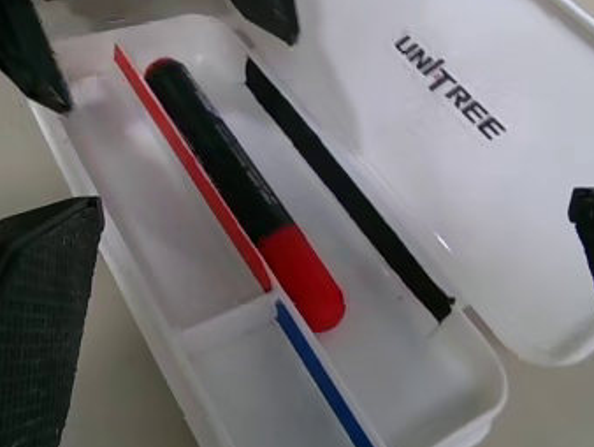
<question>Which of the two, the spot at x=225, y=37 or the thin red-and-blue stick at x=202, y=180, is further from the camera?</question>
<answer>The spot at x=225, y=37 is the farther one.</answer>
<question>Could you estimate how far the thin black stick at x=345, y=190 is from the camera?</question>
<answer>Its depth is about 24.2 cm.</answer>
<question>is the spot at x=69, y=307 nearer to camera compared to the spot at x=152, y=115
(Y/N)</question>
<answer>Y.</answer>
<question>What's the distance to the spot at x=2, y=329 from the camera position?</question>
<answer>That's 6.9 cm.</answer>
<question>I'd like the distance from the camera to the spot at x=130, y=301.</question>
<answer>Close to 20.4 cm.</answer>
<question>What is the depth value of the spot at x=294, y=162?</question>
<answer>Its depth is about 26.5 cm.</answer>
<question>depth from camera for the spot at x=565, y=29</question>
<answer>It's about 20.9 cm away.</answer>
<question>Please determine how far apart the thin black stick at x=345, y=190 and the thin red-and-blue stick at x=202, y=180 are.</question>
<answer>About 4.9 cm, straight-line.</answer>
